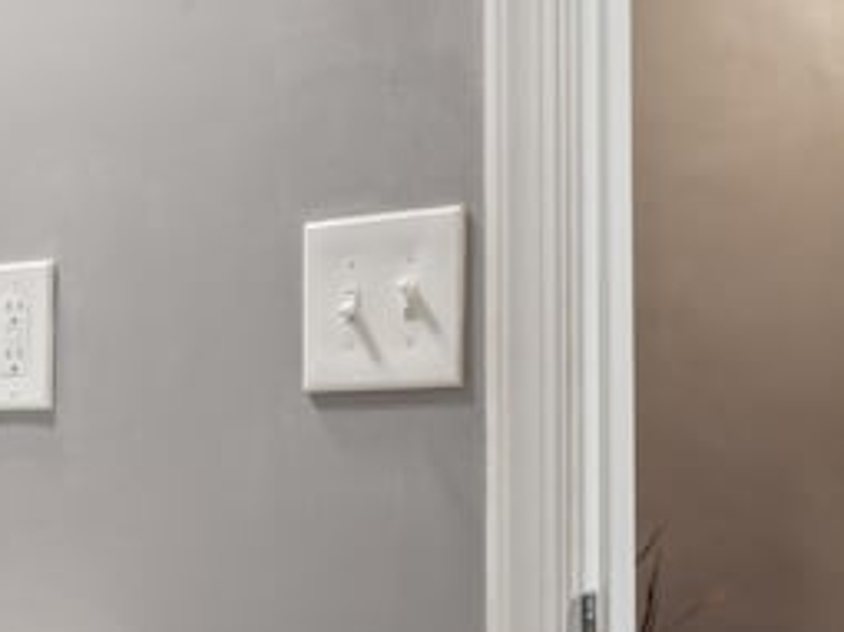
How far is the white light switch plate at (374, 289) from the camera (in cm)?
94.7
